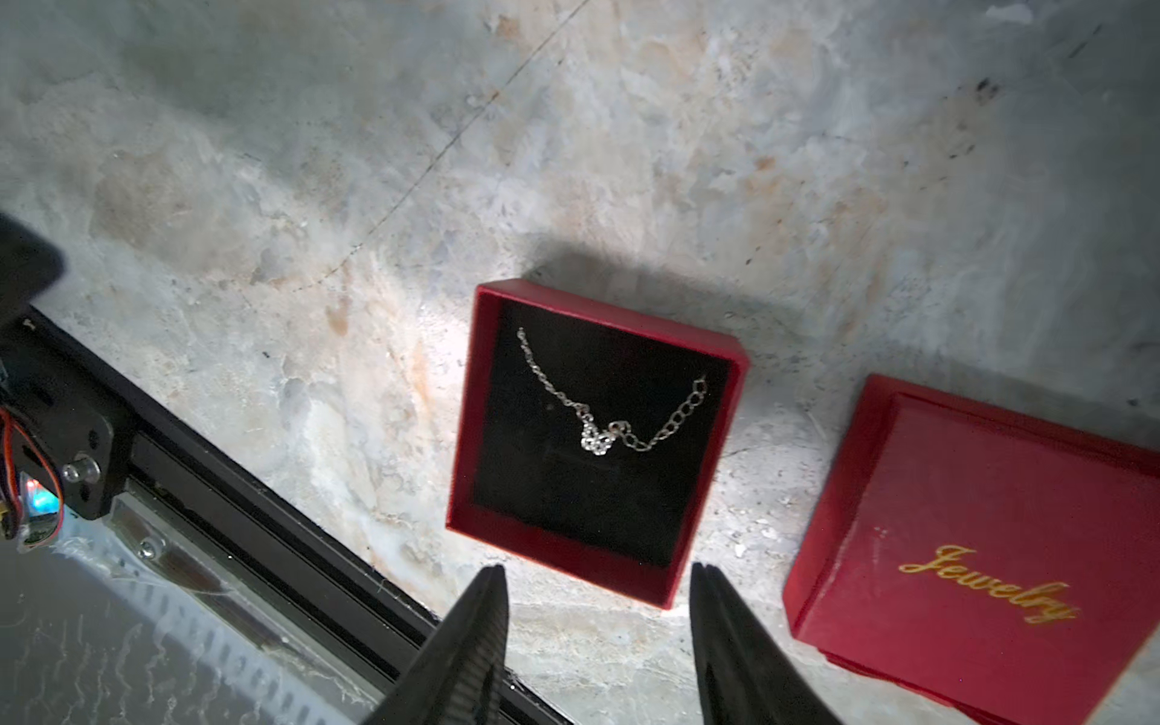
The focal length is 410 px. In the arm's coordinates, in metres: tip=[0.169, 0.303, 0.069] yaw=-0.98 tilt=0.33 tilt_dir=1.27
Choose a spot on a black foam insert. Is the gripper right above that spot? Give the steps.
Black foam insert: at (614, 499)
Going straight down, the gripper lands at: (627, 468)
Error right in the image ≈ -0.005 m
Error up in the image ≈ -0.013 m
Image right, in the arm's axes = (cos(yaw), sin(yaw)) = (cos(-0.98), sin(-0.98)) = (0.557, -0.830)
Image up, in the arm's axes = (-sin(yaw), cos(yaw)) = (0.830, 0.557)
Move = error right · image right + error up · image up = -0.005 · (0.557, -0.830) + (-0.013) · (0.830, 0.557) = (-0.014, -0.003) m
Goal = tip + move = (0.169, 0.303) + (-0.014, -0.003) = (0.155, 0.300) m
Distance to move = √((-0.014)² + (-0.003)²) = 0.014 m
Lined up (within 0.02 m)? 0.014 < 0.02, so yes
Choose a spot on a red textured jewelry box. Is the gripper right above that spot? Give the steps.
Red textured jewelry box: at (973, 585)
Going straight down, the gripper lands at: (627, 468)
Error right in the image ≈ 0.104 m
Error up in the image ≈ -0.016 m
Image right, in the arm's axes = (cos(yaw), sin(yaw)) = (cos(-0.98), sin(-0.98)) = (0.557, -0.830)
Image up, in the arm's axes = (-sin(yaw), cos(yaw)) = (0.830, 0.557)
Move = error right · image right + error up · image up = 0.104 · (0.557, -0.830) + (-0.016) · (0.830, 0.557) = (0.045, -0.095) m
Goal = tip + move = (0.169, 0.303) + (0.045, -0.095) = (0.214, 0.208) m
Distance to move = √(0.045² + (-0.095)²) = 0.105 m
Lined up (within 0.02 m)? 0.105 ≥ 0.02, so no
